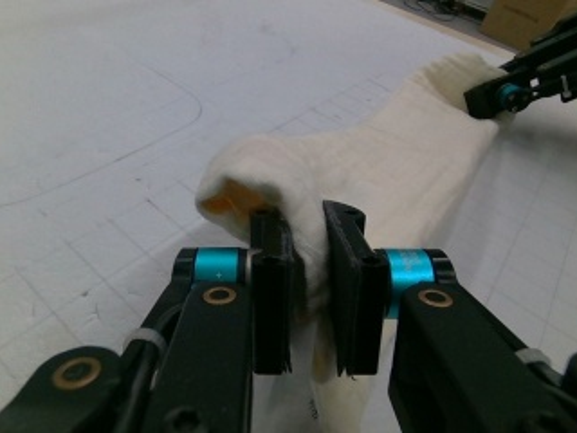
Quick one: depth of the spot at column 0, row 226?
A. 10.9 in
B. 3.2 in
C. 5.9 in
C. 5.9 in
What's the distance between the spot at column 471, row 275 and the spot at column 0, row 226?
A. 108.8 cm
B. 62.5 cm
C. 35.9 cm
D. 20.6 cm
D. 20.6 cm
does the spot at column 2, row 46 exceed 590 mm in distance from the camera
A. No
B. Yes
A. No
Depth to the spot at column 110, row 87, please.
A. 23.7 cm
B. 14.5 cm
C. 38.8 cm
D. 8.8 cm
A. 23.7 cm
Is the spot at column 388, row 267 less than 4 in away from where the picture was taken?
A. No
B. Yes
B. Yes
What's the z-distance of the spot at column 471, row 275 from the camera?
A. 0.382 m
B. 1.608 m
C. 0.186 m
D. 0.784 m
C. 0.186 m
